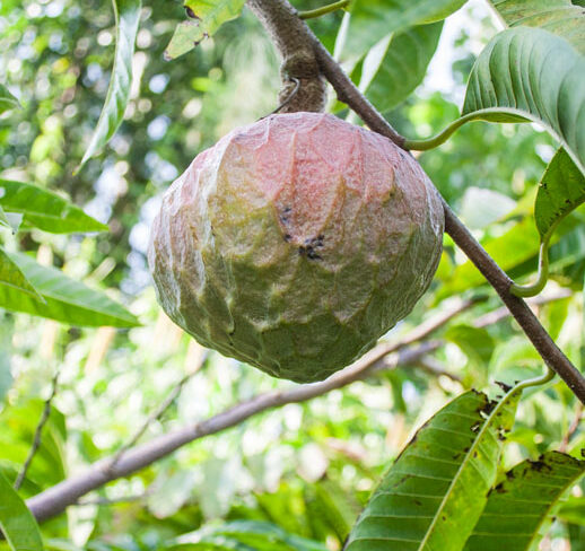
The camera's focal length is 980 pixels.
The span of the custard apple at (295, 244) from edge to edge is 9.2 cm.
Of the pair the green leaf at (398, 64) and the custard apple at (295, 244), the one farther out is the green leaf.
